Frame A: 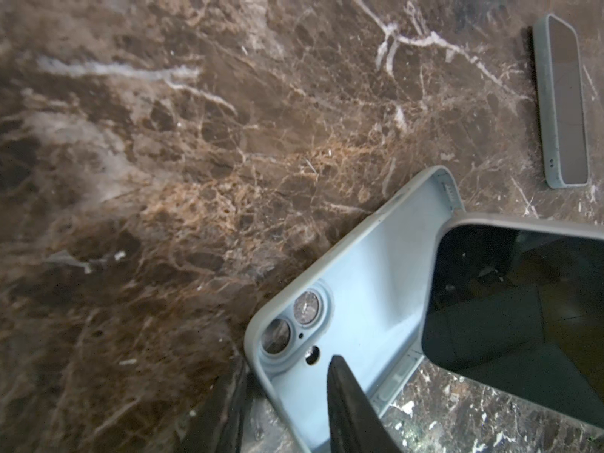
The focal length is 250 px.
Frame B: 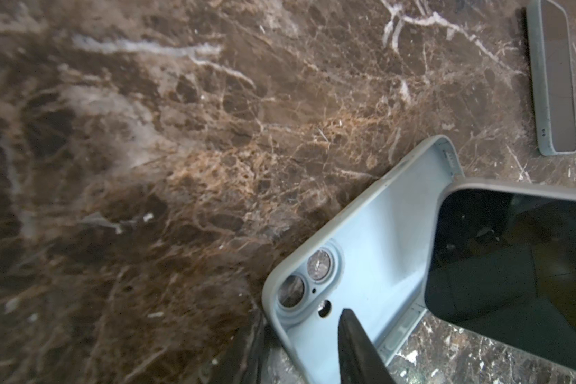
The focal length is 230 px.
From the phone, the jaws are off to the left as seen in the photo.
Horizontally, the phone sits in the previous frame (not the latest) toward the right.
